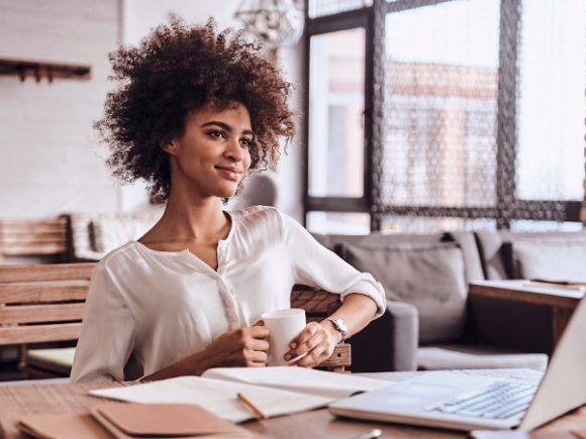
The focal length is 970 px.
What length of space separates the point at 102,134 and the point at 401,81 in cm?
460

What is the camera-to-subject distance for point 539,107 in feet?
18.1

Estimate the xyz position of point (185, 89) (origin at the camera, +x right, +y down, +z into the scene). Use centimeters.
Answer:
(-20, -25, 184)

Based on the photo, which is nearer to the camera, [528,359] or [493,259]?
[528,359]

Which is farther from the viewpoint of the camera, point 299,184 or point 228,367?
point 299,184

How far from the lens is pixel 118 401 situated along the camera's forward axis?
124 cm

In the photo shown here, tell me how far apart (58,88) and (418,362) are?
369 cm

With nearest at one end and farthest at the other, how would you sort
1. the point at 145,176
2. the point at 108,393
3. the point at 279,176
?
the point at 108,393
the point at 145,176
the point at 279,176

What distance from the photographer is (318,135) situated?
7.43 m

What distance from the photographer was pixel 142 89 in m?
1.90

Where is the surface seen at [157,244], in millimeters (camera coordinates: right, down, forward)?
(-253, 47, 1801)

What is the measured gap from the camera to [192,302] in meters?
1.69

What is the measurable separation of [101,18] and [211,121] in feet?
16.9

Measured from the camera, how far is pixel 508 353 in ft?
13.2

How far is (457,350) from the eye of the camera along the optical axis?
162 inches

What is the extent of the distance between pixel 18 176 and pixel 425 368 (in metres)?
3.61

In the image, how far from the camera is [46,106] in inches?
255

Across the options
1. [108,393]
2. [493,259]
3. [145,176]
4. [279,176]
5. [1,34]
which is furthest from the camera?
[279,176]

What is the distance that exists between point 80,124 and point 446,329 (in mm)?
3288

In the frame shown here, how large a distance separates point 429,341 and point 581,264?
90 centimetres

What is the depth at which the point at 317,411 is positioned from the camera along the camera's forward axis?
121 cm

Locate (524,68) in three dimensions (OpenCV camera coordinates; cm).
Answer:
(134, -88, 561)

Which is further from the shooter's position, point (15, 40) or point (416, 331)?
point (15, 40)
